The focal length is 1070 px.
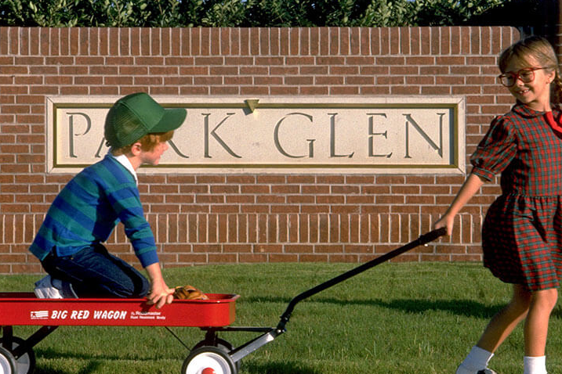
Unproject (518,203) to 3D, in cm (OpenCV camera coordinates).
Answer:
(111, 8, 500)

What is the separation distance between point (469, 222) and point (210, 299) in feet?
19.6

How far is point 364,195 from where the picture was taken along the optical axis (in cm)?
1081

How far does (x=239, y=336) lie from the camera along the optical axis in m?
7.08

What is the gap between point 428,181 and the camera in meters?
10.8

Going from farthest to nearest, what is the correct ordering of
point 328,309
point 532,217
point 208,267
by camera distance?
point 208,267 → point 328,309 → point 532,217

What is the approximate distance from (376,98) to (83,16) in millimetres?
3485

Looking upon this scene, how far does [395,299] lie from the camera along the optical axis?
845cm

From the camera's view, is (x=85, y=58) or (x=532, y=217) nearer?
(x=532, y=217)

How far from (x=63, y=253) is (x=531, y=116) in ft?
7.60

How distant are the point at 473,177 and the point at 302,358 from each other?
180 centimetres

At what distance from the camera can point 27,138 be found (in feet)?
35.5

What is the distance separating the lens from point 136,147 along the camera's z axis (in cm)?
523

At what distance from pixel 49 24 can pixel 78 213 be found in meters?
6.89

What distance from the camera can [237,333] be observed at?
7.20 m

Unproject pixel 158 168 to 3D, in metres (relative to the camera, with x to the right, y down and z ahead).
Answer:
(-1.23, -0.19, 10.79)

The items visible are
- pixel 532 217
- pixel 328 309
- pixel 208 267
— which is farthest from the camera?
pixel 208 267

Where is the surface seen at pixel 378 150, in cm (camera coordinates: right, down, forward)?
(98, -37, 1076)

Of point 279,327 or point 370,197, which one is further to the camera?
point 370,197

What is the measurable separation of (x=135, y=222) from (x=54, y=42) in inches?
246

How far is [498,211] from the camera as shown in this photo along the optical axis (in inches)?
199

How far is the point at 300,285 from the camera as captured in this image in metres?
9.05

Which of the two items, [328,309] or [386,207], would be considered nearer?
[328,309]
